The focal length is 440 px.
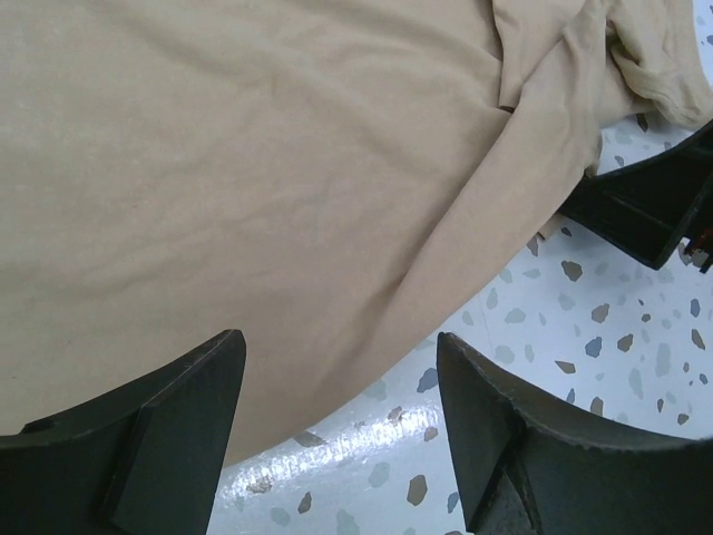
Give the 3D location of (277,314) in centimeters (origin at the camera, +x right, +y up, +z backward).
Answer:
(-4.5, -2.3, -22.9)

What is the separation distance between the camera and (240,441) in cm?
21.2

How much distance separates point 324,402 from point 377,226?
4.11 inches

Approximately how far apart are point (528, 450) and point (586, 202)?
0.247m

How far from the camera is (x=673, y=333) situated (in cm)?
33.9

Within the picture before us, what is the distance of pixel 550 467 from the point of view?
0.063 metres

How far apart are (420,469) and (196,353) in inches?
6.81

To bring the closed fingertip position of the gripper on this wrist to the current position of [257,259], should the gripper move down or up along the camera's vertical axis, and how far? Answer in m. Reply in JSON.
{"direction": "up", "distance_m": 0.031}

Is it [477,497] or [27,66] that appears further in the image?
[27,66]

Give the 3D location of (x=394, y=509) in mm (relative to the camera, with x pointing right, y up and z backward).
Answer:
(17, -130, -234)

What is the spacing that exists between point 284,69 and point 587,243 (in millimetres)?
245

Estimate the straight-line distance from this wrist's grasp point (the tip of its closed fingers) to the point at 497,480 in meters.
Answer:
0.073

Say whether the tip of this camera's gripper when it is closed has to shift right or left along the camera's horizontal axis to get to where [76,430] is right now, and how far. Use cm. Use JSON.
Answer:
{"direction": "left", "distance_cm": 3.8}

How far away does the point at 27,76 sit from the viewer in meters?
0.207

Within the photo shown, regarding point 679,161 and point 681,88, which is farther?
point 681,88

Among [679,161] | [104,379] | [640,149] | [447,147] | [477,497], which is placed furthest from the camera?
[640,149]

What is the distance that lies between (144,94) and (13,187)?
3.00 inches

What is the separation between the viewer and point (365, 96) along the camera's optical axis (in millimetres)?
272

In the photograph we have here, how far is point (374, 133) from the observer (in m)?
0.270

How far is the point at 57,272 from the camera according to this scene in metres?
0.197

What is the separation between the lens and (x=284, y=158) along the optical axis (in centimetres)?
24.6

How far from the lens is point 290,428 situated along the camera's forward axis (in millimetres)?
221

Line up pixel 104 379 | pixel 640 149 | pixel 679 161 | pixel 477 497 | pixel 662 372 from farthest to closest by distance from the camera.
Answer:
pixel 640 149 > pixel 662 372 > pixel 679 161 > pixel 104 379 > pixel 477 497

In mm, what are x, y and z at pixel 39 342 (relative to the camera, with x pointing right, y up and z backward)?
(-144, -32, -190)

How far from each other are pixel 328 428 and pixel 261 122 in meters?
0.173

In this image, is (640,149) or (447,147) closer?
(447,147)

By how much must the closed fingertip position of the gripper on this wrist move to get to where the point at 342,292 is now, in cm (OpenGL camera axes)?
(-0.4, 1.2, -9.5)
